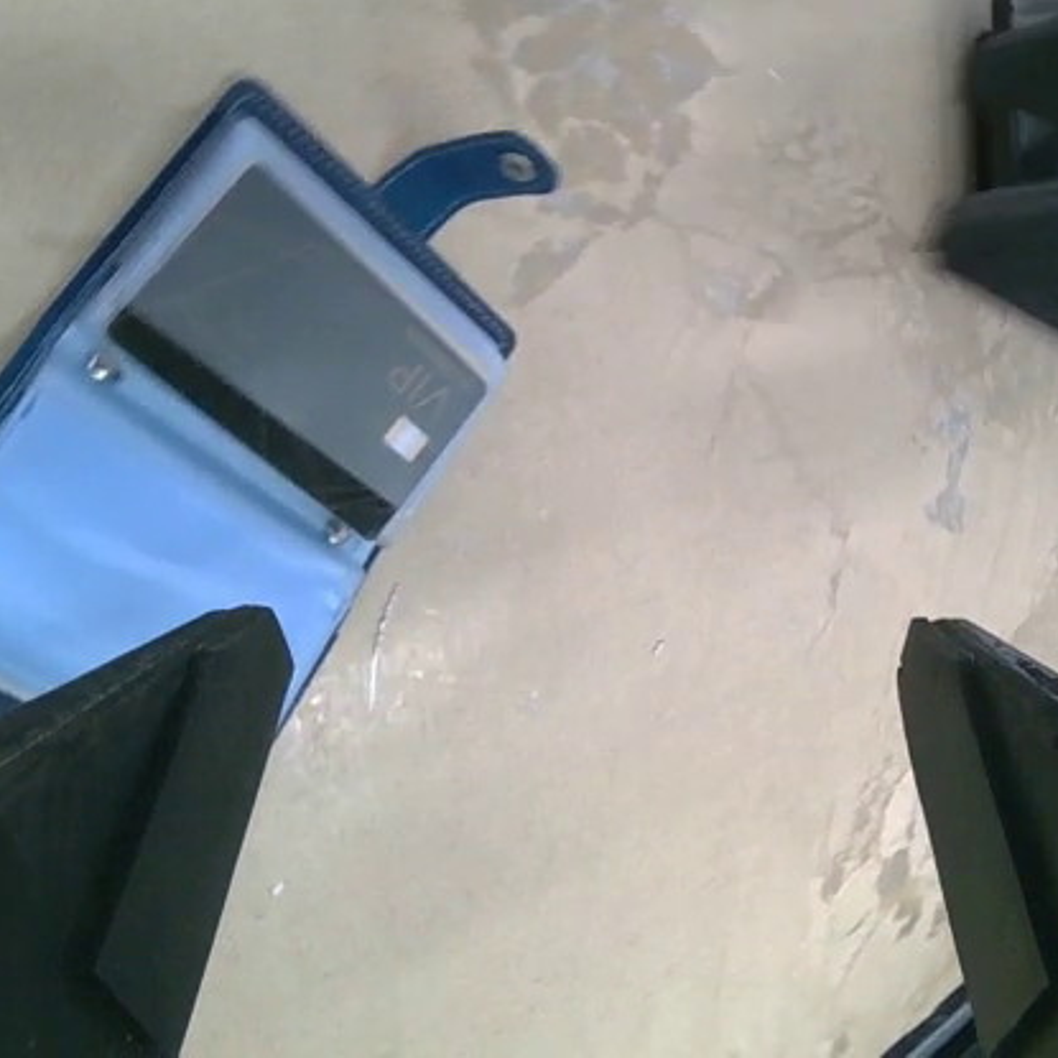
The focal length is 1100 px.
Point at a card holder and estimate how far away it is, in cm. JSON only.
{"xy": [197, 452], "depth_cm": 25.7}
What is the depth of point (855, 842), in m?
0.473
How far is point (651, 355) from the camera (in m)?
0.368
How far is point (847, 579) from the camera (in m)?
0.451
